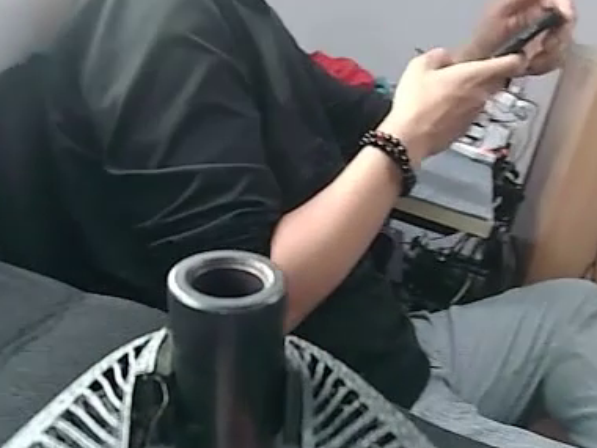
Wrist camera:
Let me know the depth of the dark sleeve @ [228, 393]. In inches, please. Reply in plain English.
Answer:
The range from the camera to the dark sleeve @ [228, 393] is 4.7 inches.
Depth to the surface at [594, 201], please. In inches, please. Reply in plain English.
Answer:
The surface at [594, 201] sits 49.5 inches from the camera.
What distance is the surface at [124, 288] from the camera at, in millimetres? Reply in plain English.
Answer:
The depth of the surface at [124, 288] is 638 millimetres.
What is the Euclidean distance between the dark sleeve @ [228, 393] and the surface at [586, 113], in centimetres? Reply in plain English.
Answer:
The dark sleeve @ [228, 393] and the surface at [586, 113] sit about 122.2 centimetres from each other.
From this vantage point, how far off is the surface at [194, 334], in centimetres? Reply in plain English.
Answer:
Looking through the camera, the surface at [194, 334] is about 11.5 centimetres away.
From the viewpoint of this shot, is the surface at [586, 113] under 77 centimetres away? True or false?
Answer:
false
